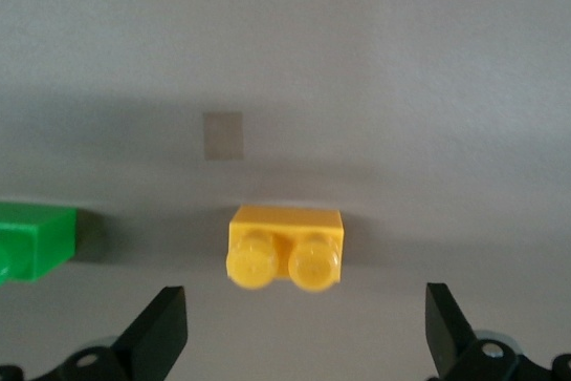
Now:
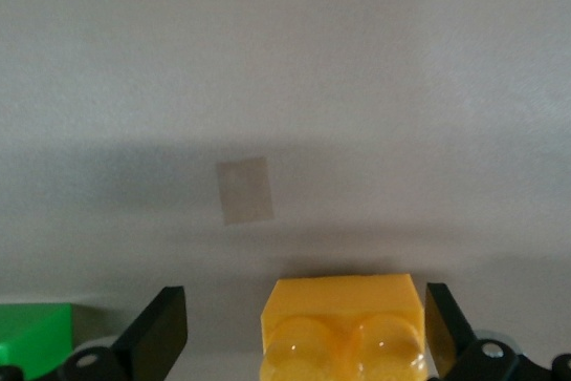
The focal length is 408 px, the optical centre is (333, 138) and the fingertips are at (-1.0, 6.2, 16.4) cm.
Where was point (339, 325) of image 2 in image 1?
[284, 237]
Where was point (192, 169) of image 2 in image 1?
[183, 115]
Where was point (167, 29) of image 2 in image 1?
[173, 2]
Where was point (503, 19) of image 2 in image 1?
[432, 32]
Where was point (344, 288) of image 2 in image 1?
[290, 214]
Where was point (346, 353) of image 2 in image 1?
[287, 256]
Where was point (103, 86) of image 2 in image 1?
[117, 40]
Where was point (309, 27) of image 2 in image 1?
[287, 18]
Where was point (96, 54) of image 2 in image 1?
[114, 13]
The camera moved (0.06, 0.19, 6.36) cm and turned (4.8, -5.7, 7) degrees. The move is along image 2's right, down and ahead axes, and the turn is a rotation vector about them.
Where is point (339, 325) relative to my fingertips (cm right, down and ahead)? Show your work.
Match in image 1: (284, 237)
Lens distortion: small
With the camera's turn undone = (284, 237) rotated by (-4.8, 5.7, -7) degrees = (339, 276)
Shift in y = 276 - 325 = -49 px
Pixels from centre = 276 - 138 = 138 px
Depth = (focal length × move down - pixels from centre × move ahead) / shift = (408 × 0.19 - 138 × 6.36) / (-49) = (77.52 - 877.68) / (-49) = -800.16 / (-49) = 16.3 cm
Right of the camera = (x - centre x) × depth / focal length = (339 - 333) × 16.3 / 408 = 0.2 cm
Down from the camera = (y - centre y) × depth / focal length = (325 - 138) × 16.3 / 408 = 7.5 cm
Offset = (right, down, depth) - fingertips = (0.2, 7.5, 16.3) - (-1.0, 6.2, 16.4) = (1.2, 1.3, -0.1) cm
If I closed now, would that point be between the fingertips? maybe
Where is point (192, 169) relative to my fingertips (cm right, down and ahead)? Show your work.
Match in image 1: (183, 115)
Lens distortion: small
With the camera's turn undone = (183, 115) rotated by (-4.8, 5.7, -7) degrees = (228, 165)
Shift in x = 228 - 192 = 36 px
Pixels from centre = 228 - 333 = -105 px
Depth = (focal length × move right - pixels from centre × move ahead) / shift = (408 × 0.06 - (-105) × 6.36) / 36 = (24.48 - (-667.8)) / 36 = 692.28 / 36 = 19.2 cm
Right of the camera = (x - centre x) × depth / focal length = (192 - 333) × 19.2 / 408 = -6.6 cm
Down from the camera = (y - centre y) × depth / focal length = (169 - 138) × 19.2 / 408 = 1.5 cm
Offset = (right, down, depth) - fingertips = (-6.6, 1.5, 19.2) - (-1.0, 6.2, 16.4) = (-5.6, -4.7, 2.8) cm
If I closed now, would that point be between the fingertips? no
